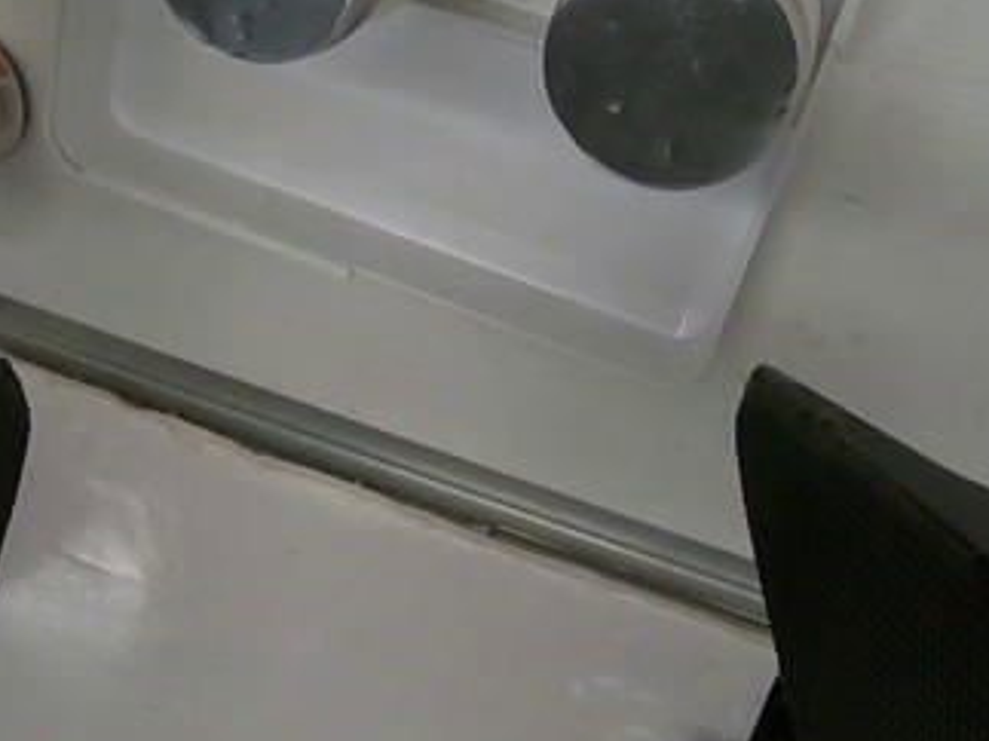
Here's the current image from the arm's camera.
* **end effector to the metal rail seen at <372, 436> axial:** 186 millimeters
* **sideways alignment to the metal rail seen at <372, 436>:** 20 millimeters to the left
